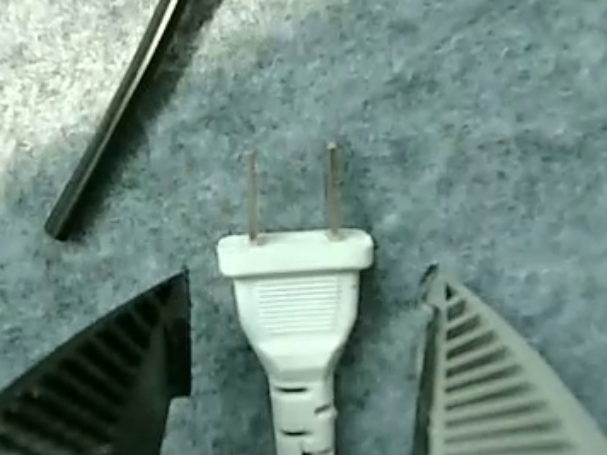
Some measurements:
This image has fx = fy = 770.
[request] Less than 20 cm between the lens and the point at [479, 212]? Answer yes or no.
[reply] yes
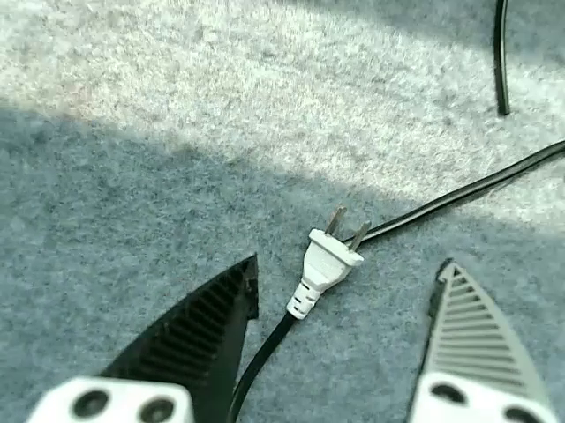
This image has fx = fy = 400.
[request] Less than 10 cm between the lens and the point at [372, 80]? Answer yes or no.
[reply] no
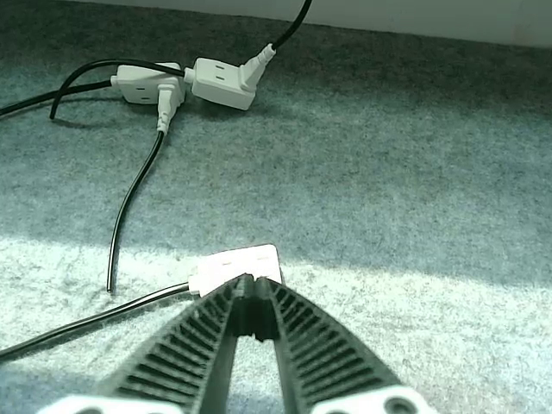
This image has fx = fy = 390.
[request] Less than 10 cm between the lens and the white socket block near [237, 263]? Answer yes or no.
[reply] no
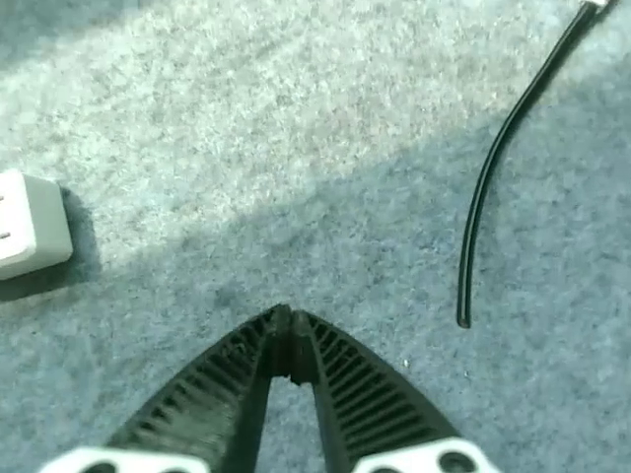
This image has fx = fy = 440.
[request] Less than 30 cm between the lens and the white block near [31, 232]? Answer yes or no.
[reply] yes
